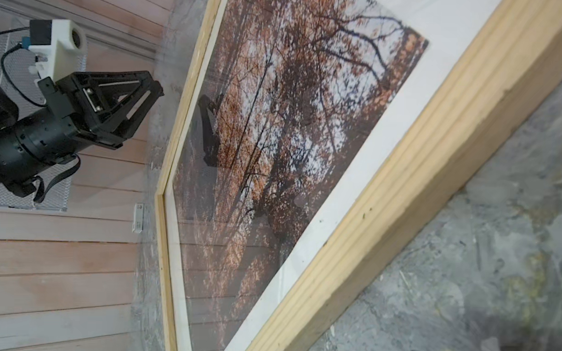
Operator: Tell me how far into the scene the spot at (143, 303) sits, measured from the camera.
Robot: The scene depth at the spot at (143, 303) is 587 millimeters.
Operator: Looking at this photo, what's the depth of the spot at (267, 236)?
Robot: The spot at (267, 236) is at a depth of 202 millimeters.
Operator: how far apart the spot at (258, 86) and the spot at (146, 233)
Robot: The distance of the spot at (258, 86) from the spot at (146, 233) is about 502 millimeters.
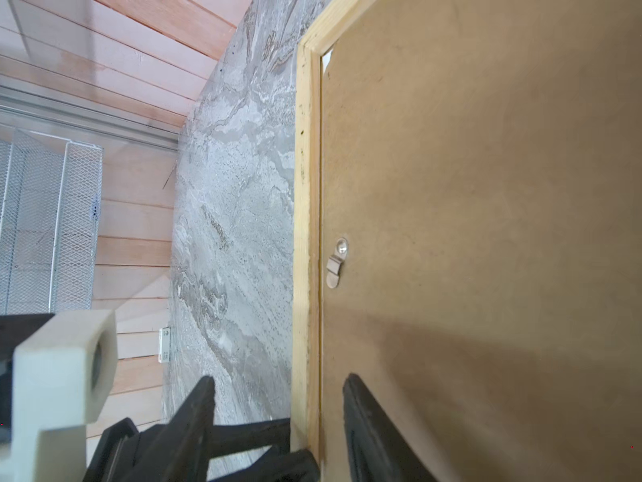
Operator: Tell me how far into the scene the spot at (567, 151) sits, measured from the camera.
Robot: The scene depth at the spot at (567, 151) is 77 millimeters.
Operator: Looking at this photo, what's the depth of the spot at (549, 151)?
Robot: The spot at (549, 151) is at a depth of 79 millimeters.
Operator: how far apart the spot at (567, 151) and the spot at (262, 220)
Robot: The distance of the spot at (567, 151) from the spot at (262, 220) is about 180 millimeters.
